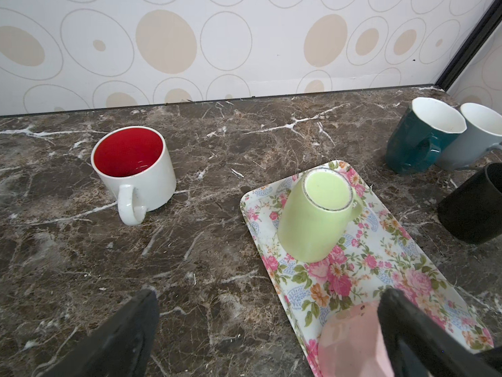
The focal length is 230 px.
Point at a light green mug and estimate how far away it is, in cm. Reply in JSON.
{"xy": [325, 203], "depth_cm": 23.9}
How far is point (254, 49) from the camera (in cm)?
48.0
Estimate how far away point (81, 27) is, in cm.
37.0
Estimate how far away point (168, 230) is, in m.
0.31
